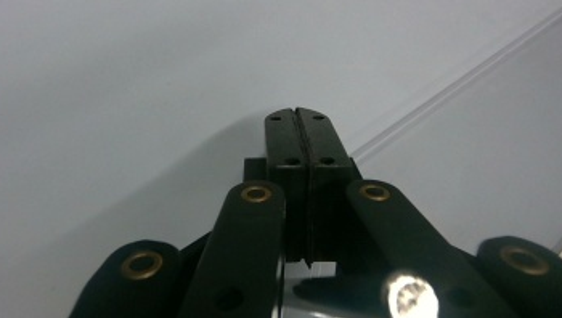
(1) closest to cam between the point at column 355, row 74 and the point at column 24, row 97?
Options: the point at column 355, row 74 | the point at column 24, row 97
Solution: the point at column 24, row 97
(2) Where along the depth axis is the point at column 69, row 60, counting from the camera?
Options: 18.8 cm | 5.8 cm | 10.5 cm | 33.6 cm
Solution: 10.5 cm
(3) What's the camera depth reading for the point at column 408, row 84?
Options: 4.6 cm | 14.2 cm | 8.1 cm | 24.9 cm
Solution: 14.2 cm
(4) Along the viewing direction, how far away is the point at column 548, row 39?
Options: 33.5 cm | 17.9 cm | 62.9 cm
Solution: 17.9 cm
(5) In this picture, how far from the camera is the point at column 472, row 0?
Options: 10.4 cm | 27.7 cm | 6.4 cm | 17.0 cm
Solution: 17.0 cm
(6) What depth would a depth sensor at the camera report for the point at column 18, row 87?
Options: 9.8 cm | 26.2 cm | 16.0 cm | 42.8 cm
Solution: 9.8 cm
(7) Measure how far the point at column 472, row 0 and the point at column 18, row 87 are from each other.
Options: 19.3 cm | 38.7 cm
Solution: 19.3 cm
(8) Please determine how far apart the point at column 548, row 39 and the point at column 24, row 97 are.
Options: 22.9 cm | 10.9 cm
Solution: 22.9 cm
